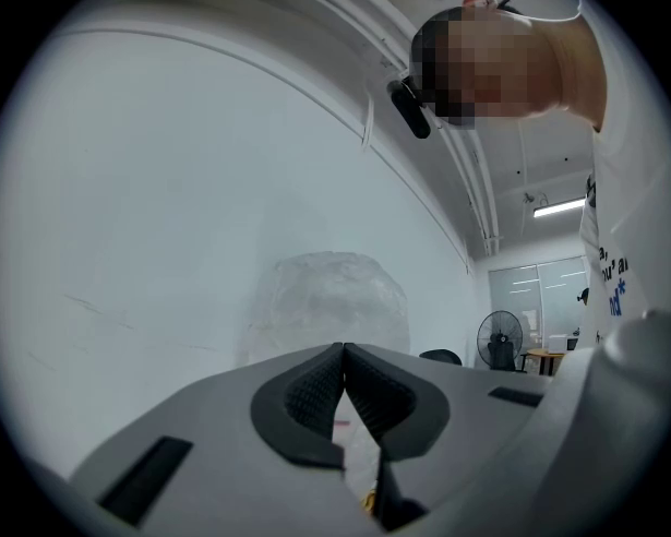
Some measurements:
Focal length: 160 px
What's the length of the vector from the point at (352, 185) to the point at (396, 139) (cm)?
91.2 centimeters
The point at (478, 275) — depth (cm)?
298.8 centimeters
How far would I have to move to get from the point at (478, 275) to the point at (453, 226) in a straight line (cm)?
210.1 centimeters
Of the point at (352, 185) and the point at (429, 275), is the latter farther from the camera? (Y/N)
Y
Which is nearest the camera out of the point at (400, 236) and the point at (443, 222)?
the point at (400, 236)
